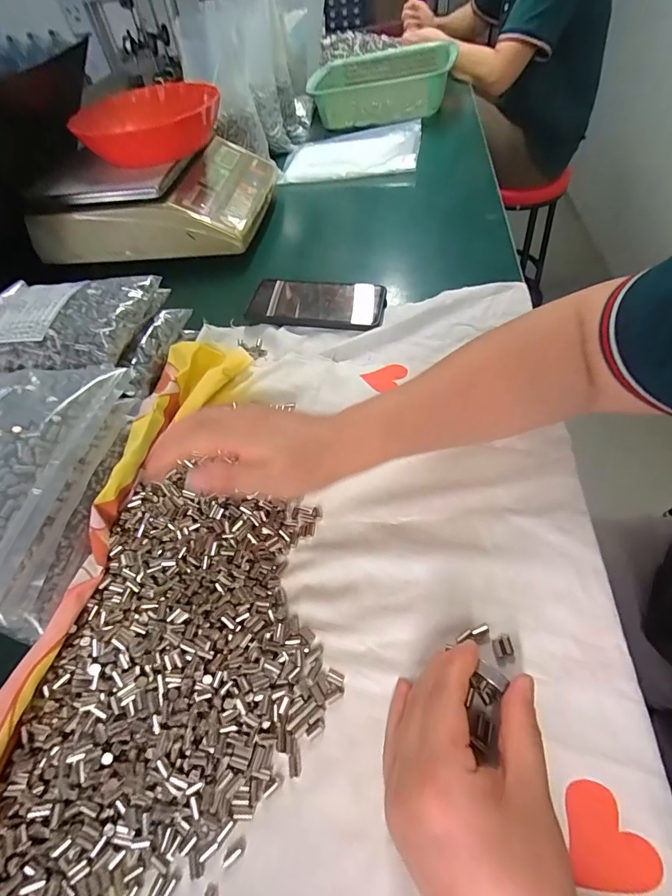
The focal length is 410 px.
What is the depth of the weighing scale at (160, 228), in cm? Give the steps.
Endpoints: (45, 263), (277, 168)
Physical size ≈ 40.3 cm
Size in the image = √((277 − 45)² + (263 − 168)²) = 251 px
Depth = focal length × physical size ÷ size in the image = 410 × 40.3 ÷ 251 = 65.8 cm
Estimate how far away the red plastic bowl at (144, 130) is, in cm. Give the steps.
Endpoints: (67, 127), (220, 99)
Physical size ≈ 23.2 cm
Size in the image = √((220 − 67)² + (127 − 99)²) = 156 px
Depth = focal length × physical size ÷ size in the image = 410 × 23.2 ÷ 156 = 61.0 cm
